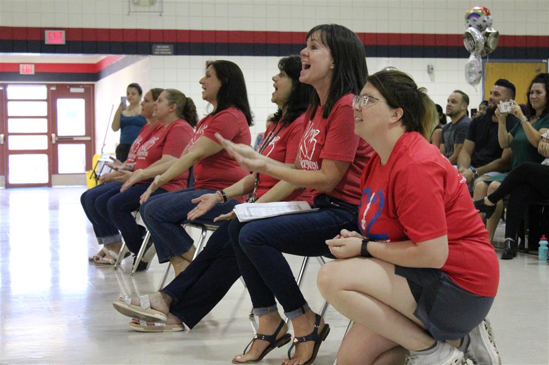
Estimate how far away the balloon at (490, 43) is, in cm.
803.9
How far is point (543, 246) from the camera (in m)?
4.828
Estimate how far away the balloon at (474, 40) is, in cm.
796.5
